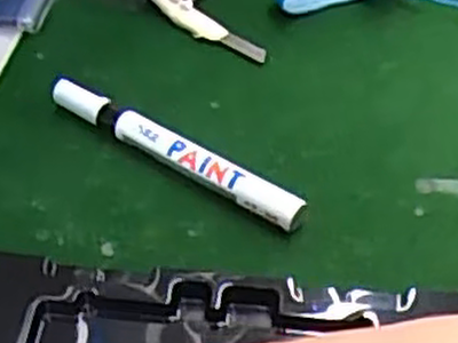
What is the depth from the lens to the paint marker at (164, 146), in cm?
41.3
